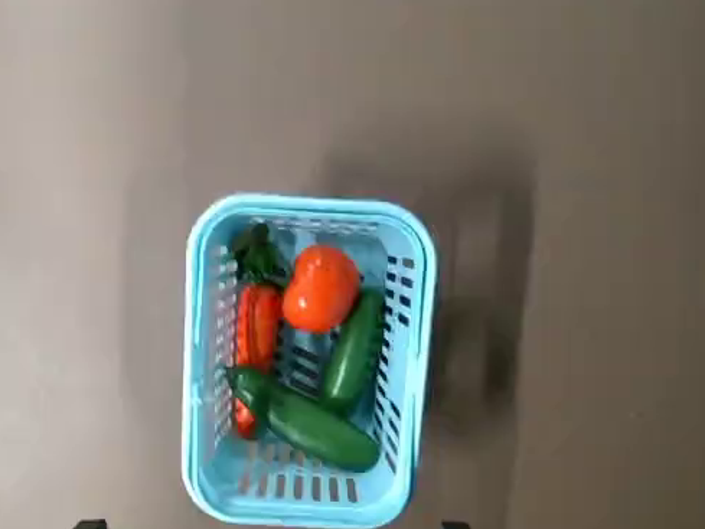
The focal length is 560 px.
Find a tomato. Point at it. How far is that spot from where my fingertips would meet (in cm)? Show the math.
Where the fingertips would meet: pixel (278, 526), depth ≈ 15.6 cm
Tomato: pixel (320, 287), depth ≈ 51.8 cm
Forward = object depth - fingertip depth = 51.8 - 15.6 = 36.2 cm
Right of the fingertips ≈ 2.0 cm
Down from the fingertips ≈ -9.5 cm
Distance = √(forward² + right² + down²) = √(36.2² + 2.0² + (-9.5)²) = 37.5 cm
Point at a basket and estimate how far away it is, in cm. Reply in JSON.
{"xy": [304, 482], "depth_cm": 53.2}
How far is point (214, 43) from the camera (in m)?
0.56
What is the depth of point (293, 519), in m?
0.48
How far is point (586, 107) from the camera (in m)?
0.57
